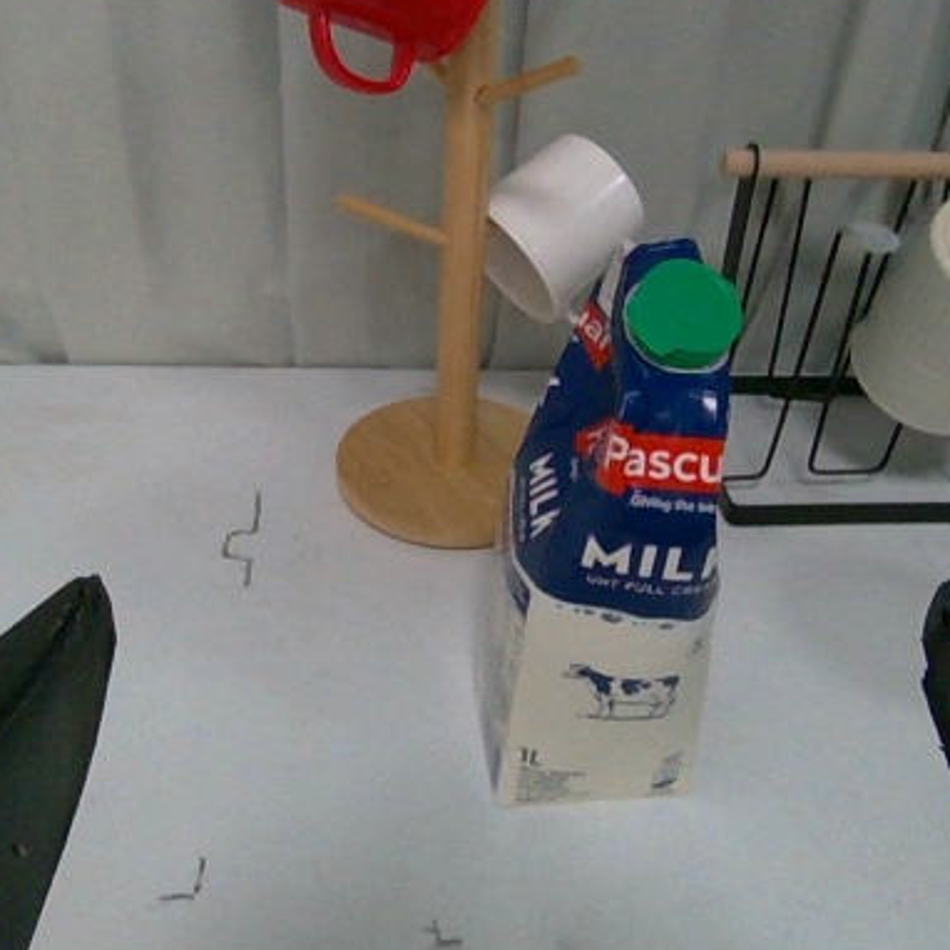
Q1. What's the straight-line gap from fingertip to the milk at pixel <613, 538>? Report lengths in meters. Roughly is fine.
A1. 0.19 m from the fingertips.

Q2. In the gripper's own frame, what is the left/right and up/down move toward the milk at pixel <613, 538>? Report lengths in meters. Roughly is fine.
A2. It's 0.05 m right and 0.11 m down in the gripper's frame.

